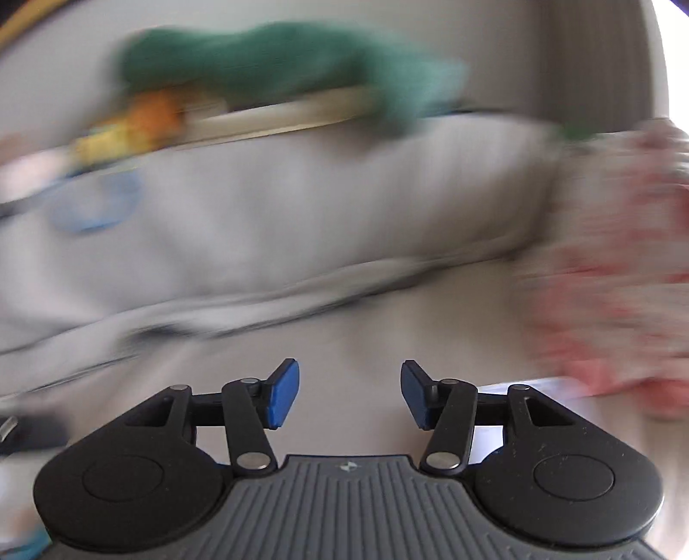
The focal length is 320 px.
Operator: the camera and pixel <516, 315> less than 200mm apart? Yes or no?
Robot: No
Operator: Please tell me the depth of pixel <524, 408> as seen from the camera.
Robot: 73mm
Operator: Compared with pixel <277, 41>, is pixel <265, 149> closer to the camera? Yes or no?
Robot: No
